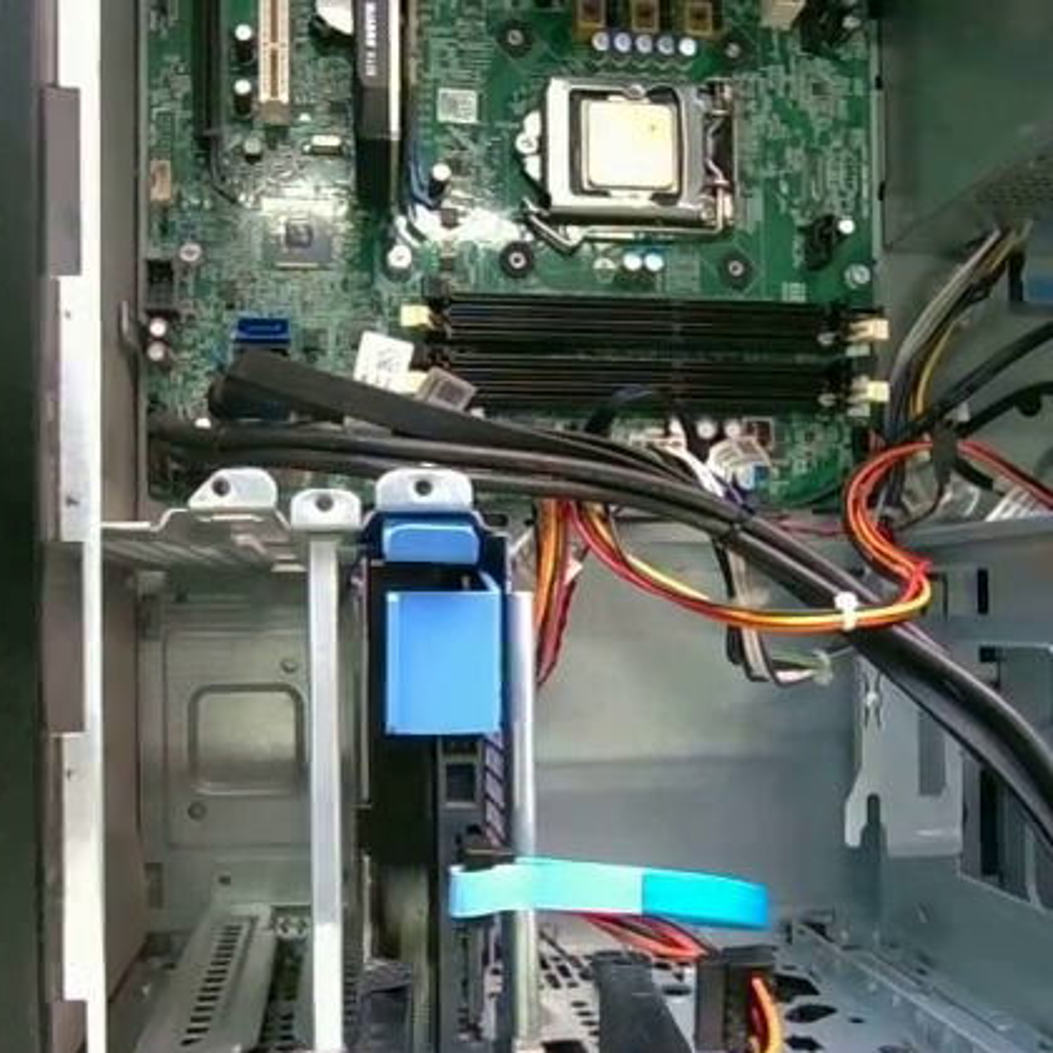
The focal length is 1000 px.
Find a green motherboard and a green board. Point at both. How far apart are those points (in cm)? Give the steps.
Green motherboard: pixel (264, 231), depth ≈ 31.6 cm
Green board: pixel (327, 282), depth ≈ 31.8 cm
Gap in the image plane ≈ 2.5 cm
Depth gap = 31.8 - 31.6 = 0.2 cm
Total distance = sqrt(gap in the image plane^2 + depth gap^2) = sqrt(2.5^2 + 0.2^2) = 2.5 cm
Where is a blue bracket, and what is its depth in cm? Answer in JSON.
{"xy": [537, 883], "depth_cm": 17.4}
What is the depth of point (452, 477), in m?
0.180
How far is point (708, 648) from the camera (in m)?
0.349
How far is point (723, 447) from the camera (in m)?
0.317
